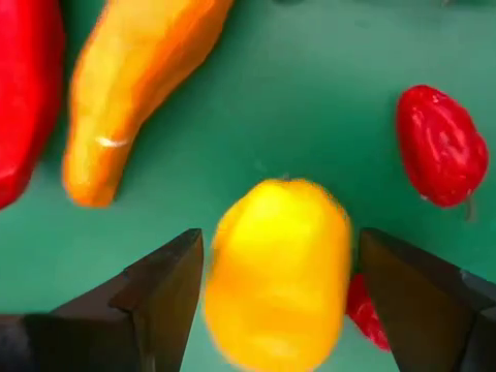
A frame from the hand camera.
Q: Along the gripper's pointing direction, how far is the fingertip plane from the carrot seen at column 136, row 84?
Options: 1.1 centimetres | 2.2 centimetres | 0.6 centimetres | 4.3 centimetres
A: 2.2 centimetres
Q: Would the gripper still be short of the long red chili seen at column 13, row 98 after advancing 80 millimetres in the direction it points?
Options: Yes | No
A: No
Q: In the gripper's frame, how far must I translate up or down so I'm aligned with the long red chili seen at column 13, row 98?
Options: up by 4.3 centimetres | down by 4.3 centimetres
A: up by 4.3 centimetres
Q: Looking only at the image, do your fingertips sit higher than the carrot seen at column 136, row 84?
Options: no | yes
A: no
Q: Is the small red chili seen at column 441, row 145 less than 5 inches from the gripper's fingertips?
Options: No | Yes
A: Yes
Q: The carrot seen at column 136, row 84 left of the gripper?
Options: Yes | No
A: Yes
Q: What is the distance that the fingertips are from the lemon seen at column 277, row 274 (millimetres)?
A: 17 millimetres
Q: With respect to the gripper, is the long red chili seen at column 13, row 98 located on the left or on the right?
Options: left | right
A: left
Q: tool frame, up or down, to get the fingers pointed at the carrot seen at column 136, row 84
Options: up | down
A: up
